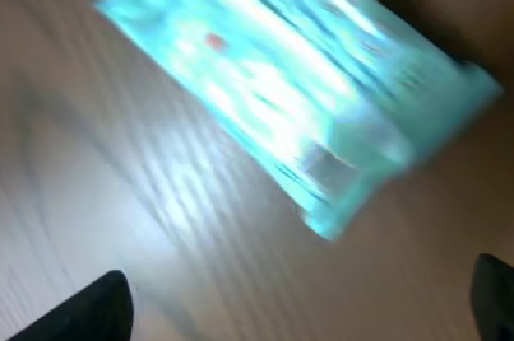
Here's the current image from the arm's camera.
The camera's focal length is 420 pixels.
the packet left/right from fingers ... left: 0.1 centimetres
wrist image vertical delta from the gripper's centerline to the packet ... up: 3.2 centimetres
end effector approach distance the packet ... 6.7 centimetres
